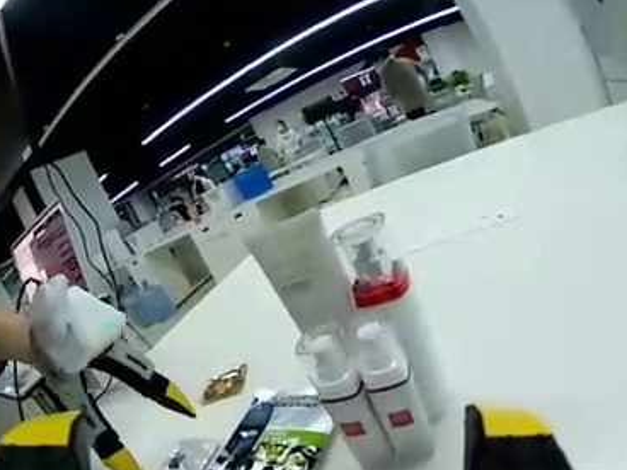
[request] Looking at this photo, what's the depth of the gold sachet at <225, 384>?
[reply] 43.4 cm
[request] Where along the depth axis is the tall white tube at <300, 266>, counting from the camera?
[reply] 24.4 cm
[request] Please give distance of the spot at <195, 227> from the red collar at <380, 292>.
[reply] 308.6 cm
[request] How long would a straight line from the gold sachet at <225, 384> to the tall white tube at <300, 266> be?
[reply] 28.0 cm
[request] Along the viewing direction, how far away is the red collar at <380, 292>?
[reply] 22.4 cm
[request] Range to the green packet at <271, 469>?
[reply] 25.8 cm
[request] Estimate the camera's range to the spot at <380, 104>.
[reply] 470.4 cm
